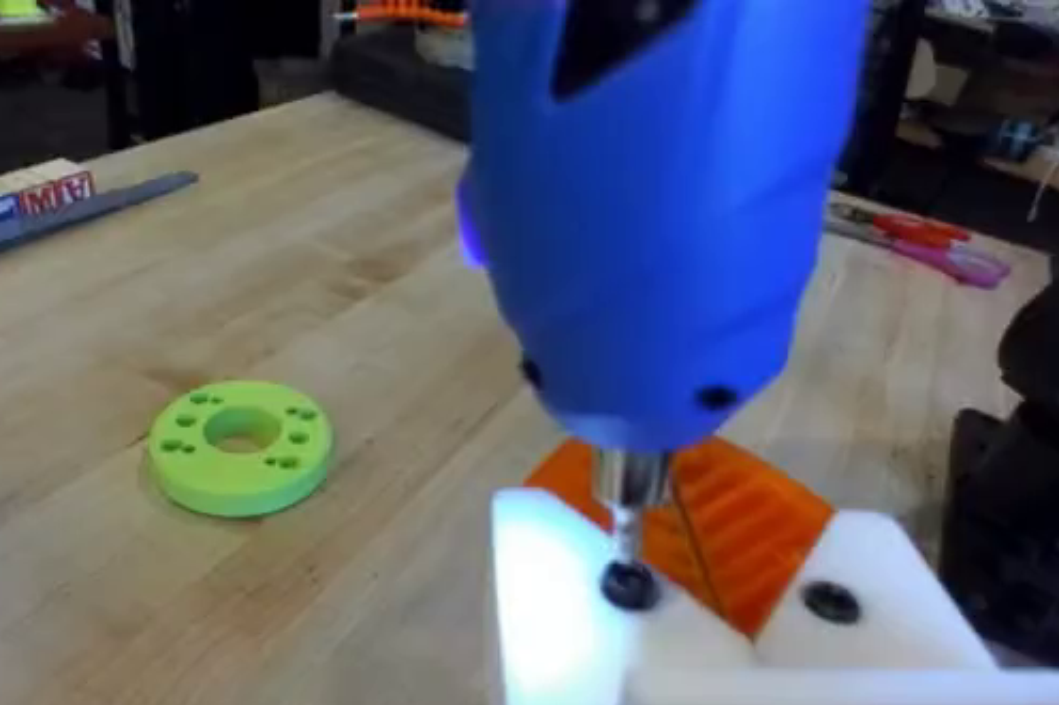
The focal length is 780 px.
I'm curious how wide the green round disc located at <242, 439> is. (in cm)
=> The green round disc located at <242, 439> is roughly 8.8 cm across.
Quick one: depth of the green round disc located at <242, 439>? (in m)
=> The green round disc located at <242, 439> sits 0.412 m from the camera.
